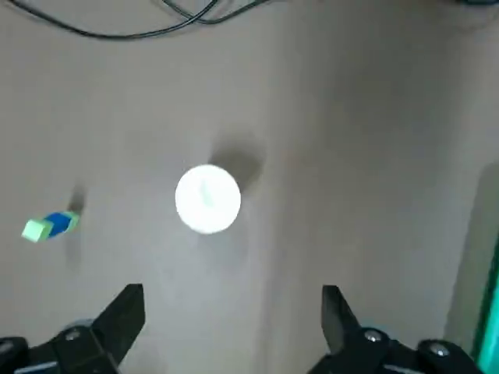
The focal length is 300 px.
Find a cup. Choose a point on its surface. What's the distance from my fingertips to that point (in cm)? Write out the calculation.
Where the fingertips would meet: at (234, 289), depth ≈ 15.6 cm
Cup: at (208, 198), depth ≈ 33.8 cm
Ahead = object depth - fingertip depth = 33.8 - 15.6 = 18.2 cm
Right of the fingertips ≈ -3.9 cm
Down from the fingertips ≈ -4.3 cm
Total distance = √(ahead² + right² + down²) = √(18.2² + (-3.9)² + (-4.3)²) = 19.1 cm
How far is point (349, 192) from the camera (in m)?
0.419
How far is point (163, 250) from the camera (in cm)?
44.1
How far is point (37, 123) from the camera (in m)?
0.433
